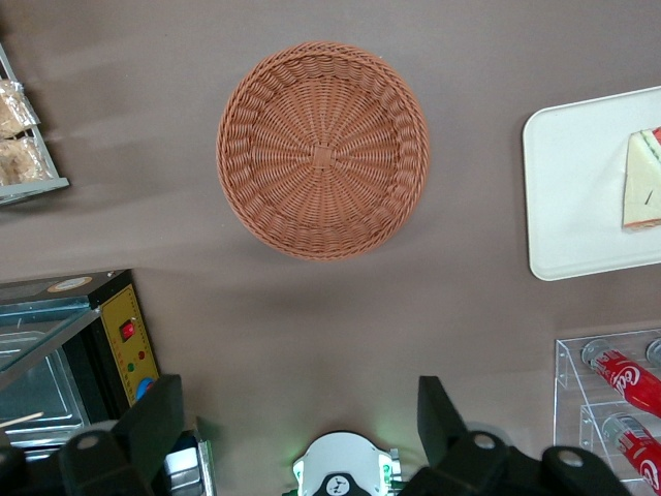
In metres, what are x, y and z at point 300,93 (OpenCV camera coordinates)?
(-0.047, -0.227, 0.566)

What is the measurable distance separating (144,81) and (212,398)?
1.787 feet

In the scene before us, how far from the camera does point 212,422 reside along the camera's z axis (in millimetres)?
753

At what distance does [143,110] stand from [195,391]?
488 mm

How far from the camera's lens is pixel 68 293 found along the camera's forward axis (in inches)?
22.24

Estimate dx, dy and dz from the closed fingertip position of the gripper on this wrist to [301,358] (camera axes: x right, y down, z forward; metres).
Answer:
(-0.045, 0.132, 0.544)

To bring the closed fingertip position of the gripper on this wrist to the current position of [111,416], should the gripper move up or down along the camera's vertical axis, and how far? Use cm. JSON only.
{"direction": "down", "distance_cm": 19.3}

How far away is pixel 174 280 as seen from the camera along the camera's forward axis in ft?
2.20

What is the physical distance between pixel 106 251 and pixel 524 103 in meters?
0.69

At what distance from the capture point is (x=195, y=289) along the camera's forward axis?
675mm

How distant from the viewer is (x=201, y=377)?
72.5 cm

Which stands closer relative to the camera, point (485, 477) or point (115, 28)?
point (485, 477)

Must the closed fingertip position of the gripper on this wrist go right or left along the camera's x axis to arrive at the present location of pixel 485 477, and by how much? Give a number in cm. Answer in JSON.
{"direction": "right", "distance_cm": 4.7}

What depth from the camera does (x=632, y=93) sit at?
0.56 meters

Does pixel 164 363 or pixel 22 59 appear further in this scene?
pixel 164 363

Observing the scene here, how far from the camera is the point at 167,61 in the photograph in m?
0.57

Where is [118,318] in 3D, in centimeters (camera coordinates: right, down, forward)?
(-32.8, 10.0, 60.9)

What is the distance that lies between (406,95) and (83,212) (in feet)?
1.74

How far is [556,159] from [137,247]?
66.8cm

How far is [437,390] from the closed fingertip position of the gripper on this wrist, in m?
0.06

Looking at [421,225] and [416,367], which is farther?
[416,367]

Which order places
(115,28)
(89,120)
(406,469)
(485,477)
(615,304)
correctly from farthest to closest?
(406,469) → (615,304) → (89,120) → (115,28) → (485,477)

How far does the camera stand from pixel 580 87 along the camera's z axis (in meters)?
0.56

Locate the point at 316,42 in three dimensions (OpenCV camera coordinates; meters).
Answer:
(-0.021, -0.266, 0.504)

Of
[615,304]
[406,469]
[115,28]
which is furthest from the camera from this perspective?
[406,469]

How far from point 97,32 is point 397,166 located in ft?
1.53

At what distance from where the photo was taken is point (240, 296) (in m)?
0.68
